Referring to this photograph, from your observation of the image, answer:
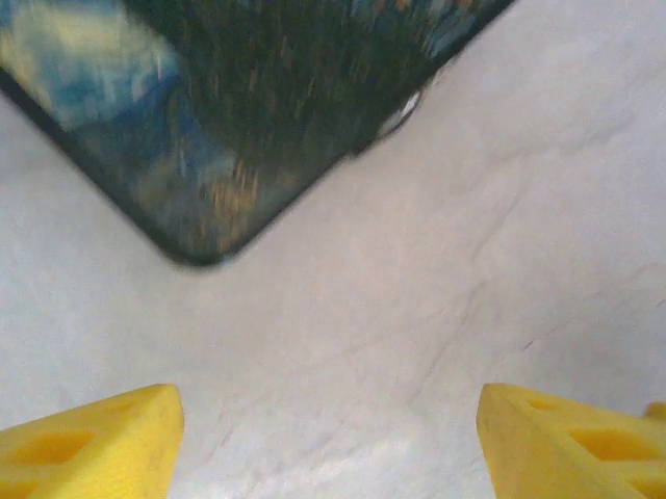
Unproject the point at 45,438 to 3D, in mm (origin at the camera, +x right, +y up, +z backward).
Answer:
(-48, -32, -69)

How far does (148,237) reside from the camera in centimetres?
11.1

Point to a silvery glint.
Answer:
(404, 109)

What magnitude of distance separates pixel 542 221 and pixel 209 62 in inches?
9.60

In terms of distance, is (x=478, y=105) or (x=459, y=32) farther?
(x=478, y=105)

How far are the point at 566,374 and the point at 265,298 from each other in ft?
0.711

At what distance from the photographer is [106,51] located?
10.9cm

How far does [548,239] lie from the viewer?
279 millimetres

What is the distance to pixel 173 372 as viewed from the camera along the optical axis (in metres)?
0.190

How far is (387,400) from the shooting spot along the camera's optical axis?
22.9 cm

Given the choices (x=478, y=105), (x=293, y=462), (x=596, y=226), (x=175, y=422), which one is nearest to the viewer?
(x=175, y=422)

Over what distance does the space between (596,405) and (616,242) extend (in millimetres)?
120

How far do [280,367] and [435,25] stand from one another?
0.542ft

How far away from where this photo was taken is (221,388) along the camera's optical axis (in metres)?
0.198

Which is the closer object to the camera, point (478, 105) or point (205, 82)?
point (205, 82)

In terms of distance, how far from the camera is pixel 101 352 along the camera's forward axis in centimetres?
18.0

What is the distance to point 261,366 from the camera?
8.08 inches

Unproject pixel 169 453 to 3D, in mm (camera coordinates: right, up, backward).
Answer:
(-34, -43, -86)
